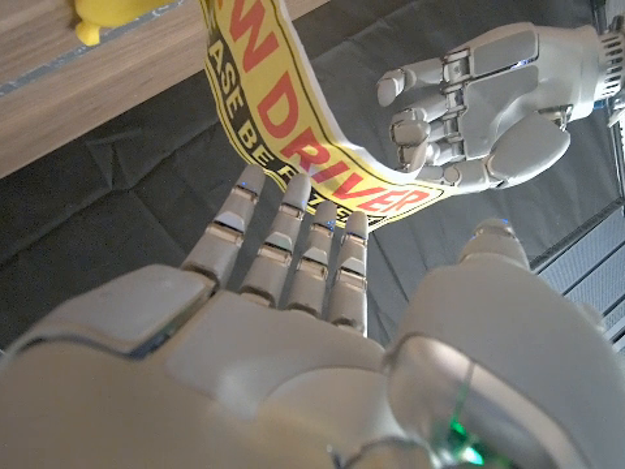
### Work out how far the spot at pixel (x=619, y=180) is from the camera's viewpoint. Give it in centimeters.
84.5 cm

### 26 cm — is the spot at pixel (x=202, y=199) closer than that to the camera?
No

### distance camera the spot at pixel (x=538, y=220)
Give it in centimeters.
81.9 cm

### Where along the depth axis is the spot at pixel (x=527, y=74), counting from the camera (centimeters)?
22.0 cm

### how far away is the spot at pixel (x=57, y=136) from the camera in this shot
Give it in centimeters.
46.3 cm

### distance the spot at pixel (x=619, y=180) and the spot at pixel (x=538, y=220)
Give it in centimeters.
29.8 cm

